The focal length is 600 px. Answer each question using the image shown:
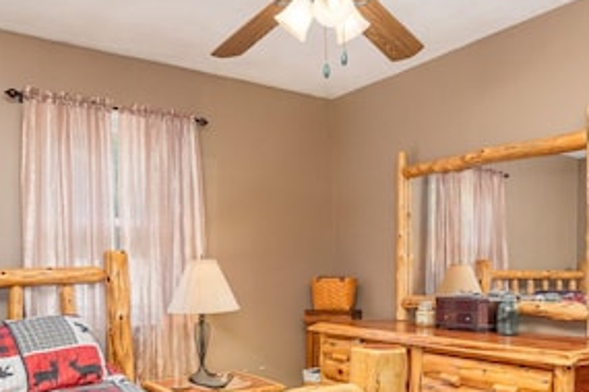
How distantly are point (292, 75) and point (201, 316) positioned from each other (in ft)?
5.33

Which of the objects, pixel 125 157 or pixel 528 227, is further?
pixel 125 157

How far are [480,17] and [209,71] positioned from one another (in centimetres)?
164

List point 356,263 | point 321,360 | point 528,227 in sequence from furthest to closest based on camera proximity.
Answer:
point 356,263 → point 321,360 → point 528,227

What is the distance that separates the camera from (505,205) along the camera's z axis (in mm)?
2979

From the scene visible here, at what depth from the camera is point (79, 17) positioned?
313cm

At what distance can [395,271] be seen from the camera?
3.65 meters

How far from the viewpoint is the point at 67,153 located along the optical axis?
333 centimetres

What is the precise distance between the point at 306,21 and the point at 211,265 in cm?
166

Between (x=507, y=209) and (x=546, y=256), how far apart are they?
33cm

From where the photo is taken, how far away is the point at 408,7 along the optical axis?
2.93 meters

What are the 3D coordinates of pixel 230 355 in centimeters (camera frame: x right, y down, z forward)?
(-40, 102, 376)

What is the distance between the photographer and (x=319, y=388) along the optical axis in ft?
4.13

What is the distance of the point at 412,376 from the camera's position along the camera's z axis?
8.94 feet

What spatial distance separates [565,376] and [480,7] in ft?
5.72

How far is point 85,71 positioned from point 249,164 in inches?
42.4

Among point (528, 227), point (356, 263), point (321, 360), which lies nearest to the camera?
point (528, 227)

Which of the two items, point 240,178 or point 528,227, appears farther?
point 240,178

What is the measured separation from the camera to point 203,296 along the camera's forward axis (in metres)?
3.10

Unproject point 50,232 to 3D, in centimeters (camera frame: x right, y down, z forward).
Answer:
(-125, 21, 322)

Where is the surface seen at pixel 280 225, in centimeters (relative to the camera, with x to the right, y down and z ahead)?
(-9, 22, 405)

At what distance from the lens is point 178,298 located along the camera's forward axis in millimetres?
3146

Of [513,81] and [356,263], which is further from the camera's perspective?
[356,263]
